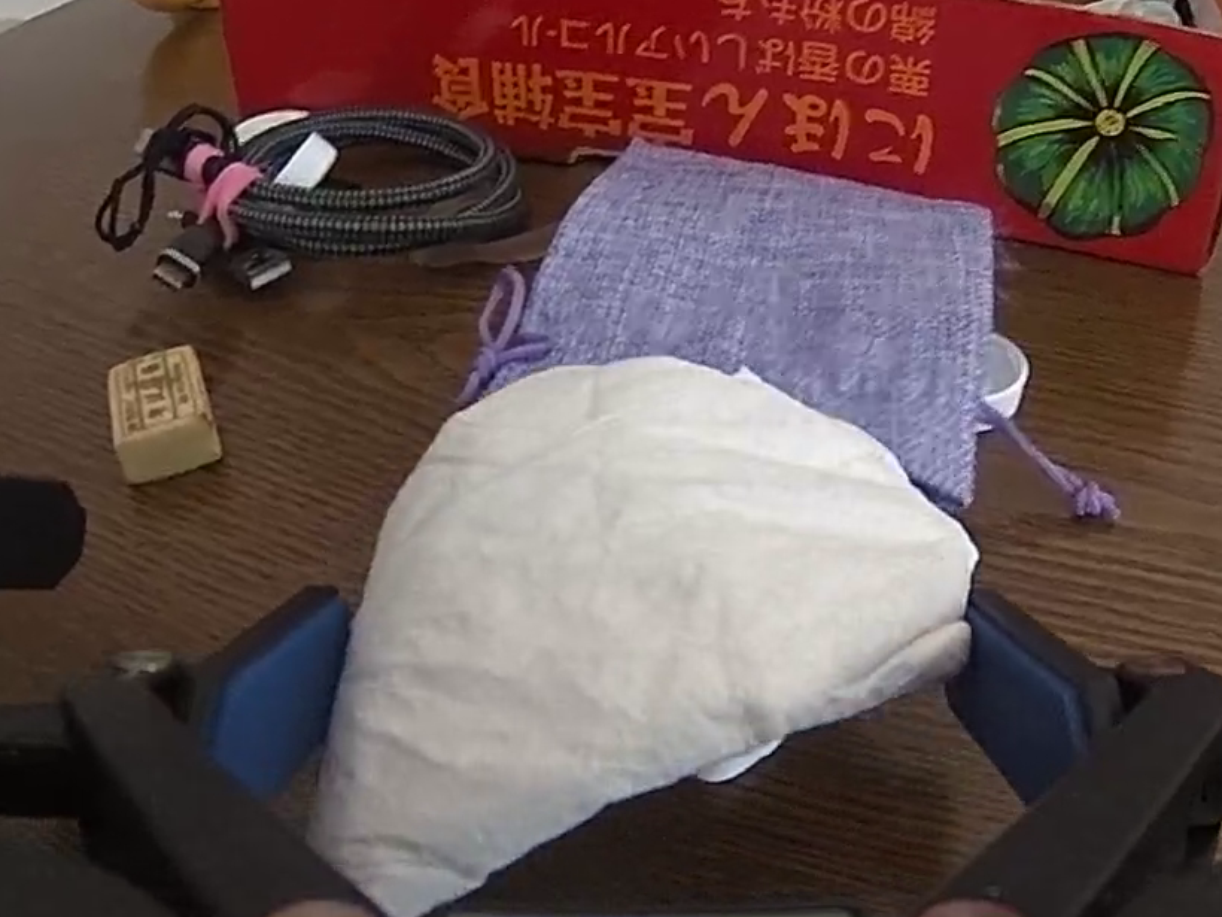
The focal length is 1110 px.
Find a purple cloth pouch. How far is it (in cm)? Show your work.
Position in the image: (827, 285)
Edge pixels: (543, 264), (982, 361)
Span in pixels = sqrt((982 - 543)^2 + (361 - 264)^2) = 450 px
Real span: about 9.3 cm
Distance from the camera = focal length * real span / span in pixels = 1110 * 9.3 / 450 = 22.9 cm
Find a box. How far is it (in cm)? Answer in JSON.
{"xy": [976, 76], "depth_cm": 27.6}
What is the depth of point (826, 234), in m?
0.248
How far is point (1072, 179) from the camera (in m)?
0.283
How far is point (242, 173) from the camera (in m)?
0.278
